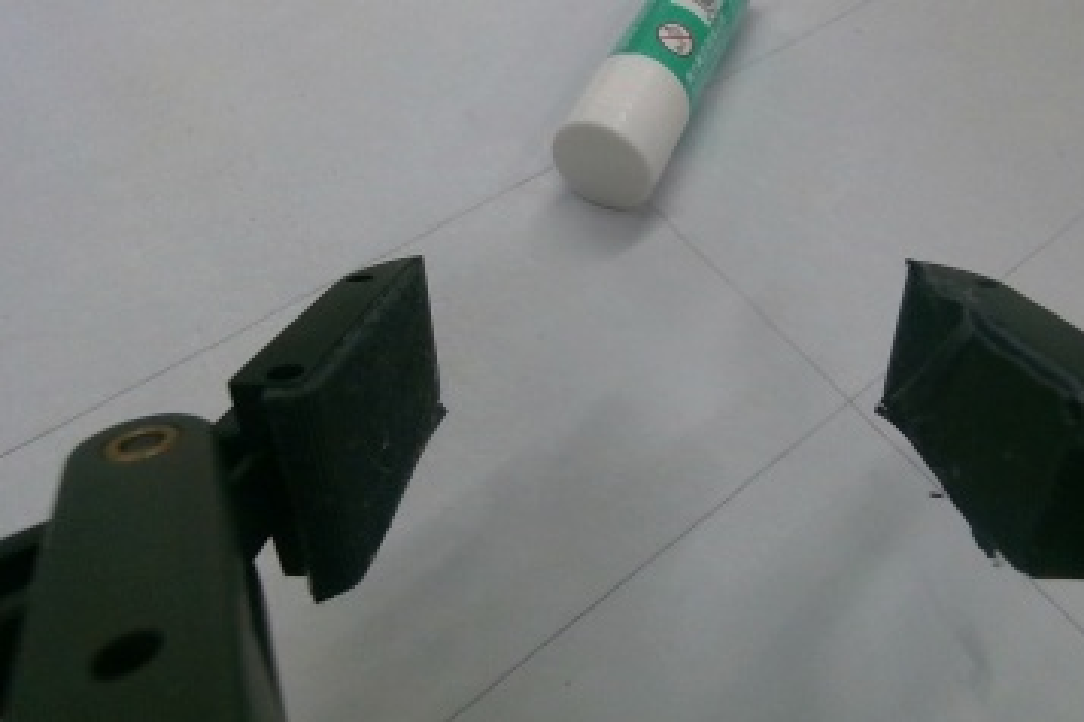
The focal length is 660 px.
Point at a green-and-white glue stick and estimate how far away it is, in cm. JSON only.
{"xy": [645, 101], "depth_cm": 14.9}
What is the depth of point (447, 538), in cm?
12.4
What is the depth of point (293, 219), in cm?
16.0
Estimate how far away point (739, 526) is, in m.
0.13
